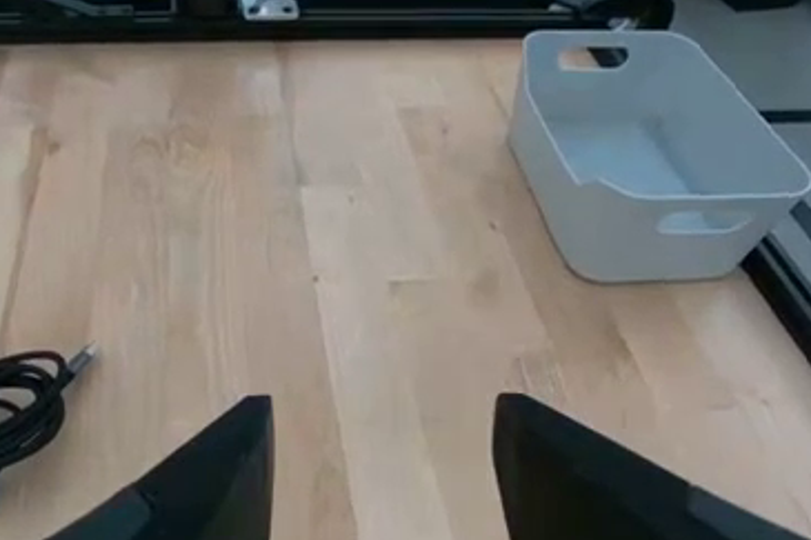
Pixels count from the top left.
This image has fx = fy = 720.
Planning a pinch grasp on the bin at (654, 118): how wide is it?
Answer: 21.6 cm
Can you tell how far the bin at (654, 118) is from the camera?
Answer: 56.4 cm
